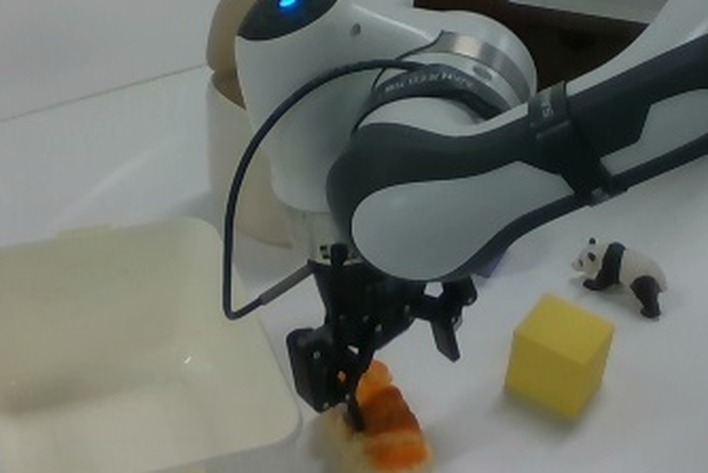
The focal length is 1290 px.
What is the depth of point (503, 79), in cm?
73.8
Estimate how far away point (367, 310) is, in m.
0.867
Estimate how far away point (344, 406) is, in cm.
92.6
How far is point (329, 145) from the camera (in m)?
0.775
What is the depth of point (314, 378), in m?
0.887
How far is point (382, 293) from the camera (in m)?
0.860
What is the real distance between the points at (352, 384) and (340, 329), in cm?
5.1
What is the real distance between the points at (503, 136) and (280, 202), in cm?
21.9
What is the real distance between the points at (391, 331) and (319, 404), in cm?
7.1
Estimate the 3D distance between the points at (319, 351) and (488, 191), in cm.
26.4
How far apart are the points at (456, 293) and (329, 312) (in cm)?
11.6
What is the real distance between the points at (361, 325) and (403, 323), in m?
0.040
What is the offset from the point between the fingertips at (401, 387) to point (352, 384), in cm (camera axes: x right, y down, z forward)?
-3.5, -1.2, -5.4
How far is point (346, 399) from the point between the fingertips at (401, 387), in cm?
6.7
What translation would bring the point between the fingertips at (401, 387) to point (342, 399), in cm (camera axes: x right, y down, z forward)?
-4.3, -0.2, -5.5
